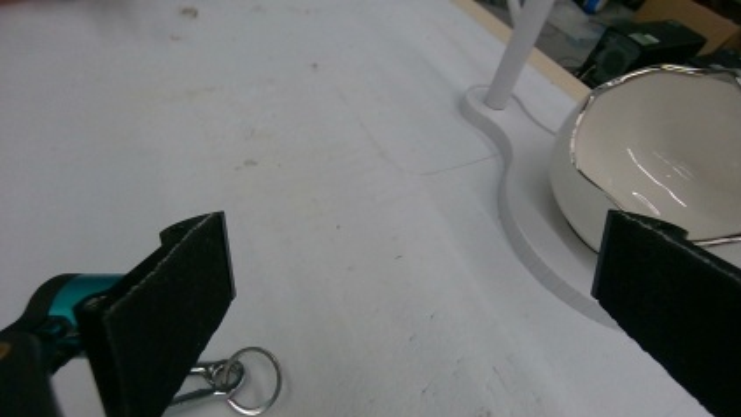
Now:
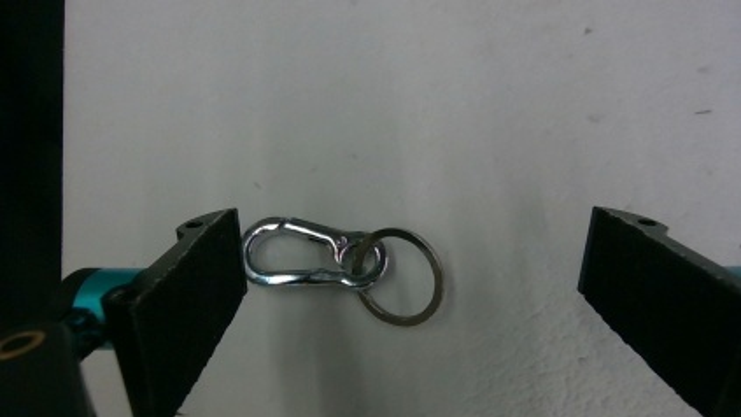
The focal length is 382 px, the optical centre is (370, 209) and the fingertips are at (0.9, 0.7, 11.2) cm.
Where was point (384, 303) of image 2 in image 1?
[245, 402]
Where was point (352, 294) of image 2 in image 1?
[222, 402]
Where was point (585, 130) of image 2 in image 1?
[347, 275]
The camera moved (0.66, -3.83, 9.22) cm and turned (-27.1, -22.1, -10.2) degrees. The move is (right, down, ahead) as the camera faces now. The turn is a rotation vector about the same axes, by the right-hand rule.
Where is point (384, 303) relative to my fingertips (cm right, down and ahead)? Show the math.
Same point in image 1: (245, 402)
Lens distortion: small
Without the rotation = (245, 402) rotated by (27.1, 22.1, 10.2) degrees = (391, 193)
Disparity in y = 193 - 303 = -110 px
Pixels from centre = 193 - 209 = -16 px
Depth = (focal length × move down - pixels from centre × move ahead) / disparity = (382 × (-3.83) - (-16) × 9.22) / (-110) = (-1463.06 - (-147.52)) / (-110) = -1315.54 / (-110) = 12.0 cm
Right of the camera = (x - centre x) × depth / focal length = (384 - 370) × 12.0 / 382 = 0.4 cm
Down from the camera = (y - centre y) × depth / focal length = (303 - 209) × 12.0 / 382 = 3.0 cm
Offset = (right, down, depth) - fingertips = (0.4, 3.0, 12.0) - (0.9, 0.7, 11.2) = (-0.5, 2.3, 0.8) cm
Between the fingers? no
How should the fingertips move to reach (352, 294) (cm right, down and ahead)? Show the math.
Same point in image 1: (222, 402)
Lens distortion: small
Without the rotation = (222, 402) rotated by (27.1, 22.1, 10.2) degrees = (373, 188)
Disparity in y = 188 - 294 = -106 px
Pixels from centre = 188 - 209 = -21 px
Depth = (focal length × move down - pixels from centre × move ahead) / disparity = (382 × (-3.83) - (-21) × 9.22) / (-106) = (-1463.06 - (-193.62)) / (-106) = -1269.44 / (-106) = 12.0 cm
Right of the camera = (x - centre x) × depth / focal length = (352 - 370) × 12.0 / 382 = -0.6 cm
Down from the camera = (y - centre y) × depth / focal length = (294 - 209) × 12.0 / 382 = 2.7 cm
Offset = (right, down, depth) - fingertips = (-0.6, 2.7, 12.0) - (0.9, 0.7, 11.2) = (-1.5, 2.0, 0.8) cm
Between the fingers? no
